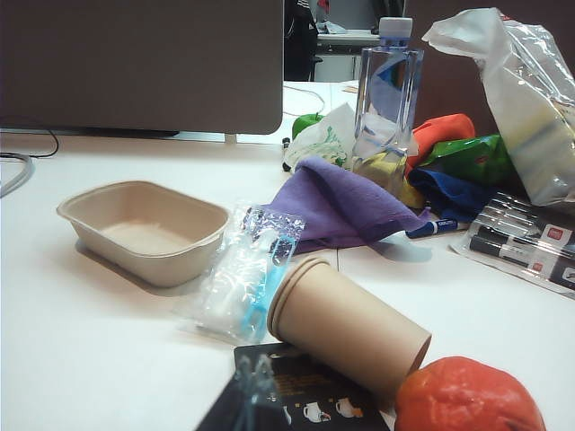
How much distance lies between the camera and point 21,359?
12.29 inches

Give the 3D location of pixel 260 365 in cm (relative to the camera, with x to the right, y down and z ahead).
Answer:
(-2.6, 11.1, 30.4)

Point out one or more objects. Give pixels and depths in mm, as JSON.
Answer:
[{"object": "tipped paper cup", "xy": [345, 324], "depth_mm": 272}, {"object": "dark card", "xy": [305, 405], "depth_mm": 272}, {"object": "beige tray", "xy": [144, 230], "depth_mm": 485}]

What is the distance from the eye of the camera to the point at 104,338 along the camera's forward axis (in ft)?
1.09

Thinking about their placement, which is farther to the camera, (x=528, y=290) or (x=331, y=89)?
(x=331, y=89)

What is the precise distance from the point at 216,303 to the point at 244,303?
24 mm

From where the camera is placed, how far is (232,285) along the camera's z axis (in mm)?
347

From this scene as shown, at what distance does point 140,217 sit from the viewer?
498 mm

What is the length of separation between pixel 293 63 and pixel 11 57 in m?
2.41

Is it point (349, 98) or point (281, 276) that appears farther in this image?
point (349, 98)

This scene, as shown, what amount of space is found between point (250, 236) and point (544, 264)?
0.30 m

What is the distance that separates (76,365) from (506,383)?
0.29 m

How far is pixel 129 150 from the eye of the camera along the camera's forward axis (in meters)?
0.75

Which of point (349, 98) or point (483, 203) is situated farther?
point (349, 98)

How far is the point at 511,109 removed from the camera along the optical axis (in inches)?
19.11

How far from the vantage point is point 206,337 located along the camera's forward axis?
337mm

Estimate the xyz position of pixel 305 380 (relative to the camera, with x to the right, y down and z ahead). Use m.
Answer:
(0.008, 0.118, 0.293)

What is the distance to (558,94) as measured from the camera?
0.51m
